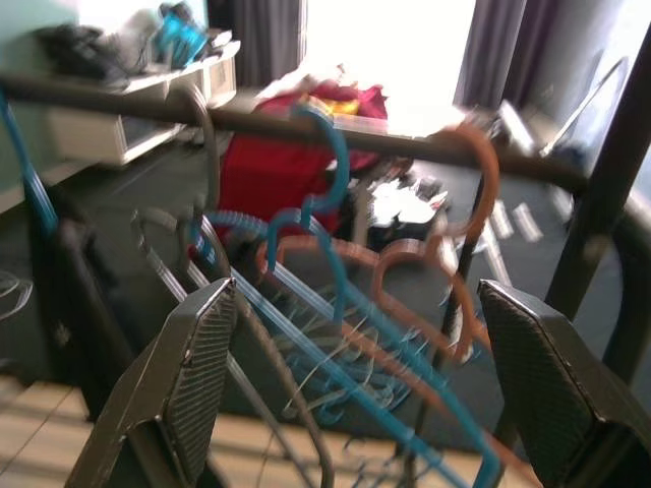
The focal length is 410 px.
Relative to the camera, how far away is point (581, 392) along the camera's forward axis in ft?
0.223

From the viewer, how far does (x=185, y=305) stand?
0.091 meters

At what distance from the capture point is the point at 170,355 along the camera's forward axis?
74mm

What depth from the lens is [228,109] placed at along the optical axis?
0.269 m

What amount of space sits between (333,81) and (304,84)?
0.101 meters

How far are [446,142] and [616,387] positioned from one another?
0.658ft

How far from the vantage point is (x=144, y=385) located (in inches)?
2.70

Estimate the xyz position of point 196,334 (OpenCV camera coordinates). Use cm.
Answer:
(-2.5, 1.9, 8.0)

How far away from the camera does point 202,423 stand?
0.078m

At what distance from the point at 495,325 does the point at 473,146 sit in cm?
17.1

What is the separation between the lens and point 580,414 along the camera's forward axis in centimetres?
6.7

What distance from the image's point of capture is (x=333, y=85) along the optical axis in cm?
133.8

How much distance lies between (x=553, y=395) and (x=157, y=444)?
0.069 m

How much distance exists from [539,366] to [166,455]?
0.225 ft

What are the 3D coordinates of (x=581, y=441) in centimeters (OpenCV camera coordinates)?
(4.2, 3.4, 6.8)

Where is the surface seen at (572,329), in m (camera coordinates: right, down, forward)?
(0.049, 0.018, 0.081)

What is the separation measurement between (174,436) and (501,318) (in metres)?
0.072

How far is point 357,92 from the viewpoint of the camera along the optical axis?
56.33 inches
